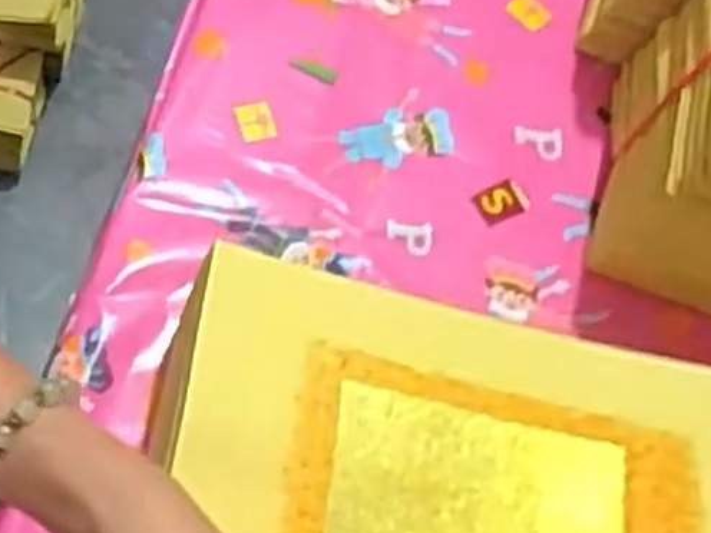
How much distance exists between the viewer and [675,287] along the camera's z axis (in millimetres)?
580

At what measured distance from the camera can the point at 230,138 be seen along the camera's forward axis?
0.56m

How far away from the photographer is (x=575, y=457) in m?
0.46

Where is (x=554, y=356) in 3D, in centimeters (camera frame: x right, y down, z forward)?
(7.1, 3.3, 47.1)

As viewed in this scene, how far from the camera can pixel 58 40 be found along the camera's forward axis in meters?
1.19

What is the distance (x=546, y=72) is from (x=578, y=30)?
3.0 centimetres

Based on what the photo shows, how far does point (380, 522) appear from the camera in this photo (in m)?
0.42

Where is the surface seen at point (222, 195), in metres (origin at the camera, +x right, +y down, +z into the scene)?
(-0.067, -0.035, 0.546)

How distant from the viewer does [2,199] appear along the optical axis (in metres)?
1.29

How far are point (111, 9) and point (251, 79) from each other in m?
0.92

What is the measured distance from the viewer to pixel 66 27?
1224mm

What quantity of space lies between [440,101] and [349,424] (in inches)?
8.84

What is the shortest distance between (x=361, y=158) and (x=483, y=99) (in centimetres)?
7.6

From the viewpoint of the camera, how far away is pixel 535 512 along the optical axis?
44.5cm

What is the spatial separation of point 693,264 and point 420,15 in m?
0.18

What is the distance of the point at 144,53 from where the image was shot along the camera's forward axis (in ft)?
4.59

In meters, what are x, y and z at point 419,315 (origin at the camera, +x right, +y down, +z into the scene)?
(0.021, 0.019, 0.458)

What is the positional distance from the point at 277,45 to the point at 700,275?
0.22 metres
